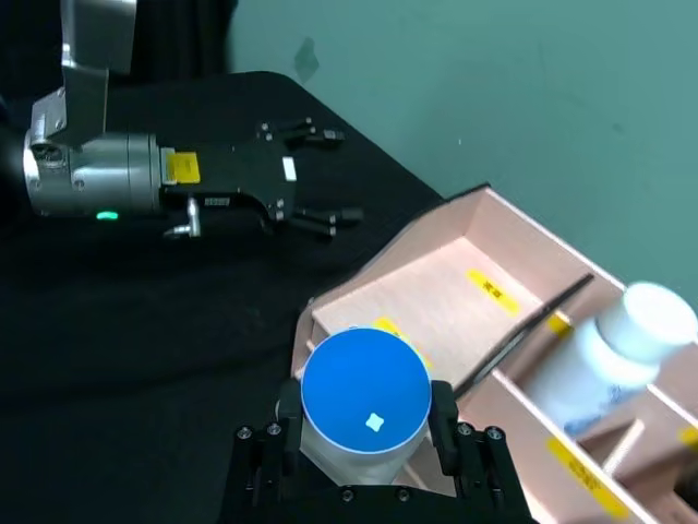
Prompt: Out of the spot at column 105, row 453 and the spot at column 628, row 72, which is closer in?
Options: the spot at column 105, row 453 | the spot at column 628, row 72
Response: the spot at column 105, row 453

Prompt: Out of the spot at column 61, row 501 and the spot at column 669, row 25, which is closer in?
Options: the spot at column 61, row 501 | the spot at column 669, row 25
Response: the spot at column 61, row 501

Prompt: Out of the spot at column 237, row 165 and the spot at column 308, row 393, which is closer in?
Options: the spot at column 237, row 165 | the spot at column 308, row 393
Response: the spot at column 308, row 393

Prompt: The spot at column 61, row 501 to the spot at column 308, row 393, how far?
Options: 23 cm | 42 cm
Response: 23 cm

Prompt: What's the distance to the spot at column 548, row 210 from the camera position?
Options: 48 cm | 24 cm
Response: 48 cm

